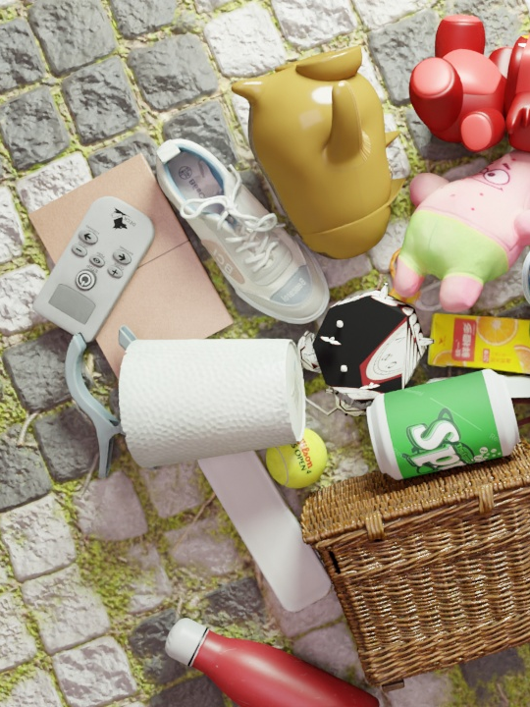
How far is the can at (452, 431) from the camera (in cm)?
90.1
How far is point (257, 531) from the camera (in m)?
0.967
